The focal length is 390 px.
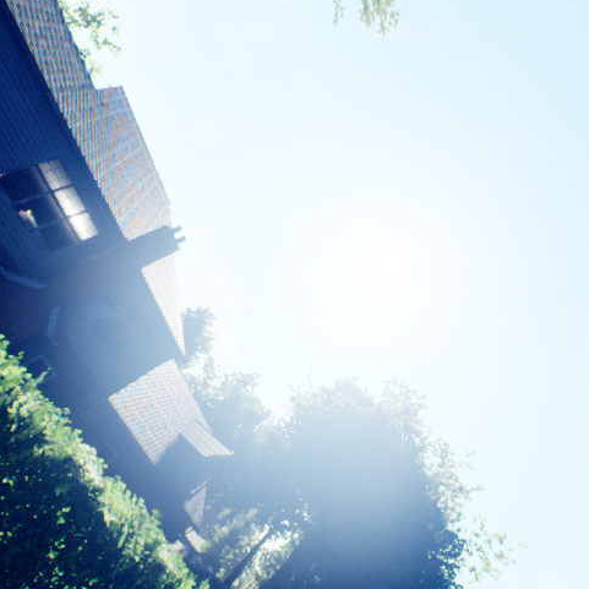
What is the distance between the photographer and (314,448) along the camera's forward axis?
50142 millimetres

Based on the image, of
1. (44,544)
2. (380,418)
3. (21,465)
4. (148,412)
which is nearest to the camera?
(21,465)

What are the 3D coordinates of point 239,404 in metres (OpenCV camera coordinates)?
(-9.04, 19.28, 67.75)

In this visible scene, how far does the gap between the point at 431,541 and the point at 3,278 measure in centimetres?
3859

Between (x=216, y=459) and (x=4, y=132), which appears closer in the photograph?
(x=4, y=132)

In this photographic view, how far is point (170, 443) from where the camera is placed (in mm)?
21297

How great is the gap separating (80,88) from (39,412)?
13569 millimetres

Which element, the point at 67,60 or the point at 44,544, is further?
the point at 67,60

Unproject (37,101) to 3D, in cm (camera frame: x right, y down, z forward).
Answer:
(-797, -601, 1362)

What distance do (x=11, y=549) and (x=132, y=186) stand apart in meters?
14.6

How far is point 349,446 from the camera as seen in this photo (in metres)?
41.2

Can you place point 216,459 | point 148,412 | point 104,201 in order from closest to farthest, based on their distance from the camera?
point 104,201
point 148,412
point 216,459

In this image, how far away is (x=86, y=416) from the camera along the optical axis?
55.1 feet

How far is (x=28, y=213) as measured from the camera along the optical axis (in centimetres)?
2848

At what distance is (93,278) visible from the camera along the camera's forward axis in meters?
15.2

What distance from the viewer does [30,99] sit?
13494mm

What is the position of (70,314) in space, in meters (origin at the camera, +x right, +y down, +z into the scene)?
(-8.25, 0.82, 15.58)

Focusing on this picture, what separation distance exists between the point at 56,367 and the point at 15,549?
10.4 meters

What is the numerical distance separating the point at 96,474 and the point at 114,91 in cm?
1729

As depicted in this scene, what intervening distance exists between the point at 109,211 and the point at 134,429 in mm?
9612

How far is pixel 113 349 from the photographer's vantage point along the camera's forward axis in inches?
1055

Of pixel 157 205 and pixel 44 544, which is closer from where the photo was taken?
pixel 44 544

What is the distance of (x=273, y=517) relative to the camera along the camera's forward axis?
1839 inches
